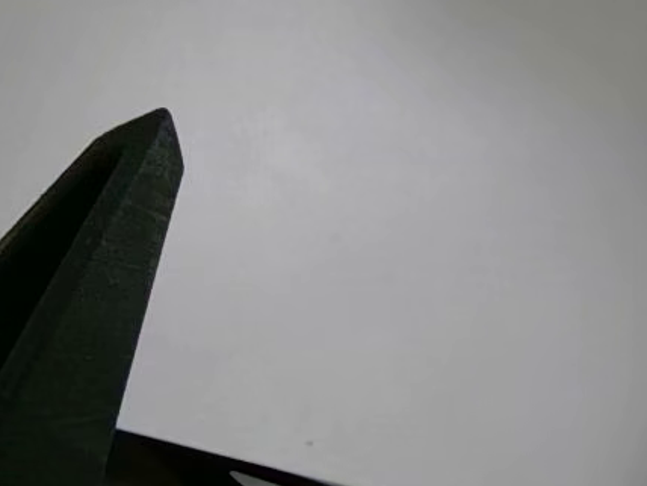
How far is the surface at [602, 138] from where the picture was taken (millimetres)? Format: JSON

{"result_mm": 268}

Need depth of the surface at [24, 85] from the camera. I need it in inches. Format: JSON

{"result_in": 11.1}

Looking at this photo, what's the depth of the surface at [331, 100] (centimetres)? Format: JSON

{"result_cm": 27.4}

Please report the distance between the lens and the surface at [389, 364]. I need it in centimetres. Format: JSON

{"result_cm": 29.5}

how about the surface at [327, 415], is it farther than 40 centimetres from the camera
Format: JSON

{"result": false}

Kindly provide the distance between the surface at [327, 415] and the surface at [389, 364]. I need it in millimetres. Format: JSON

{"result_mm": 25}

